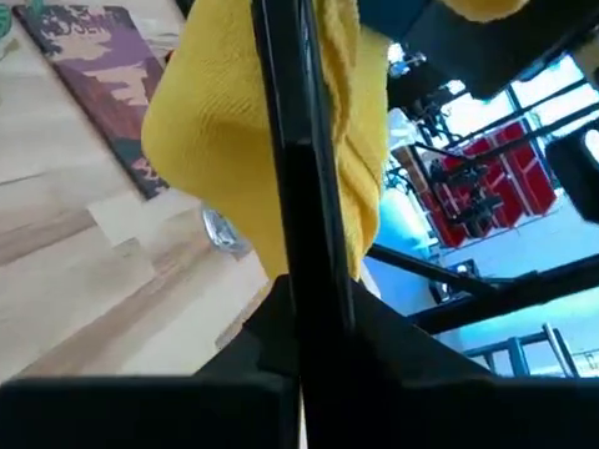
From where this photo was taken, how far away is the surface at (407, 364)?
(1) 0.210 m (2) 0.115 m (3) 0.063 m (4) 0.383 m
3
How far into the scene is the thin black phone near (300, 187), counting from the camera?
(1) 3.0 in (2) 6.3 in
1
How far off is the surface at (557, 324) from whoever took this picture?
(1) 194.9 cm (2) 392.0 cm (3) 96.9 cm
2
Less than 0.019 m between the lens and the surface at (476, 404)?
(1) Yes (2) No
2
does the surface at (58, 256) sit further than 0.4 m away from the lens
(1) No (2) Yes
1
